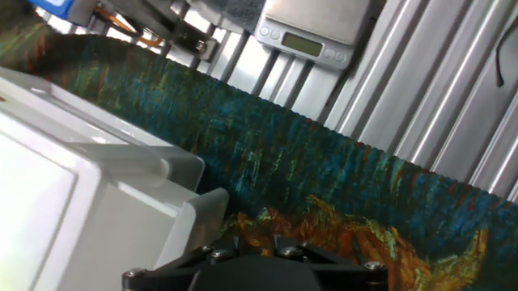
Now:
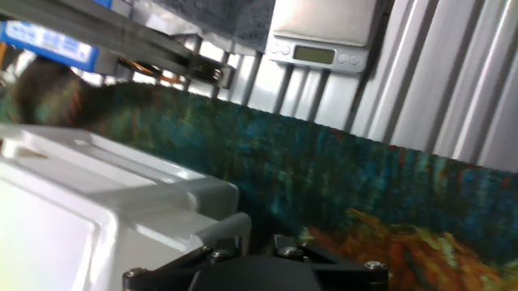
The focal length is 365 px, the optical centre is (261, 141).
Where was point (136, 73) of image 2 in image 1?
[111, 29]
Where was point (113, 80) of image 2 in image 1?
[85, 31]
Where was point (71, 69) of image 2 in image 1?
[36, 10]
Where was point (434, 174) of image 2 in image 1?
[391, 173]
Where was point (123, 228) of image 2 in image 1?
[103, 182]
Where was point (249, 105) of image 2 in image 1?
[229, 82]
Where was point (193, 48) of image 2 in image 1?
[179, 14]
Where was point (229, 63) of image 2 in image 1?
[214, 36]
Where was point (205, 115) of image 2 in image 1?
[181, 84]
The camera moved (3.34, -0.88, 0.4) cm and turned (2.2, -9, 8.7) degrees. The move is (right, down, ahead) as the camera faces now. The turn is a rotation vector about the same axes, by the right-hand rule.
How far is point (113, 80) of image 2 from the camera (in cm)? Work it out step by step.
In image 1: (85, 31)
Lens distortion: small
Without the rotation = (85, 31) rotated by (-2.2, 9, -8.7) degrees = (140, 74)
Parallax in x = 140 - 113 = 27 px
Pixels from centre = 140 - 261 = -121 px
Depth = (focal length * move right - pixels from centre * move ahead) / parallax = (365 * 3.34 - (-121) * 0.4) / 27 = (1219.1 - (-48.4)) / 27 = 1267.5 / 27 = 46.9 cm
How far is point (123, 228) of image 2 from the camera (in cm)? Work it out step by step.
In image 1: (103, 182)
Lens distortion: small
Without the rotation = (103, 182) rotated by (-2.2, 9, -8.7) degrees = (175, 212)
Parallax in x = 175 - 123 = 52 px
Pixels from centre = 175 - 261 = -86 px
Depth = (focal length * move right - pixels from centre * move ahead) / parallax = (365 * 3.34 - (-86) * 0.4) / 52 = (1219.1 - (-34.4)) / 52 = 1253.5 / 52 = 24.1 cm
